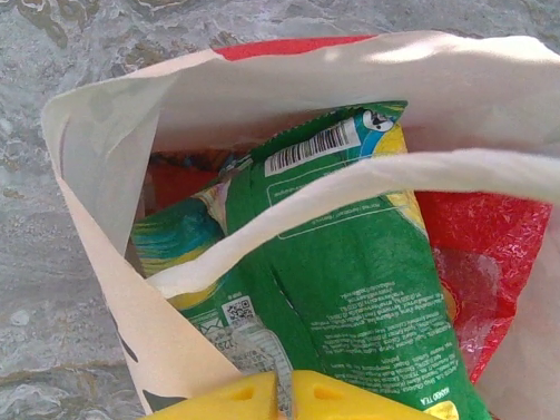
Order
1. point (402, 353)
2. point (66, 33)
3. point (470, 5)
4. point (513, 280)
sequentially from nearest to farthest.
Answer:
point (402, 353)
point (513, 280)
point (66, 33)
point (470, 5)

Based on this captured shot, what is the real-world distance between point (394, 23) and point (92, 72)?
270 mm

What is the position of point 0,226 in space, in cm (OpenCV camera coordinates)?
(-18.4, 1.1, 28.2)

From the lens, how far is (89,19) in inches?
12.27

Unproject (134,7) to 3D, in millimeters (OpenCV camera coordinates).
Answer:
(-107, -149, 324)

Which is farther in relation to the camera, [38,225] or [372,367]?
[38,225]

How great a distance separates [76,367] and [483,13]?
1.618 feet

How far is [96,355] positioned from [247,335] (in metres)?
0.187

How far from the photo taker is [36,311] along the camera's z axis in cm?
28.7

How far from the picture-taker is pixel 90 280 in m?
0.301

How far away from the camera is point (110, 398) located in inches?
11.83

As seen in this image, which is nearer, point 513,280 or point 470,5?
point 513,280

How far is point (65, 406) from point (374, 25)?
39.7 centimetres

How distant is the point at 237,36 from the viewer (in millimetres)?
352

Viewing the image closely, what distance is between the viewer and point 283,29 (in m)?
0.368

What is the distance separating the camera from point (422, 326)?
0.411 feet

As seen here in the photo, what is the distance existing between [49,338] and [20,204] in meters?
0.092

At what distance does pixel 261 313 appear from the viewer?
16.2 centimetres

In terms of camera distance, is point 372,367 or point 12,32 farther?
point 12,32

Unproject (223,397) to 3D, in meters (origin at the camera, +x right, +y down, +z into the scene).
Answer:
(-0.010, 0.033, 0.076)

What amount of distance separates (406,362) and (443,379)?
0.042ft

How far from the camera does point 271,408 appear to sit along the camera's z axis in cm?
7.4

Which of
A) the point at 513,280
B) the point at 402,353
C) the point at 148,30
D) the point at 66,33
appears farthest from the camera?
the point at 148,30
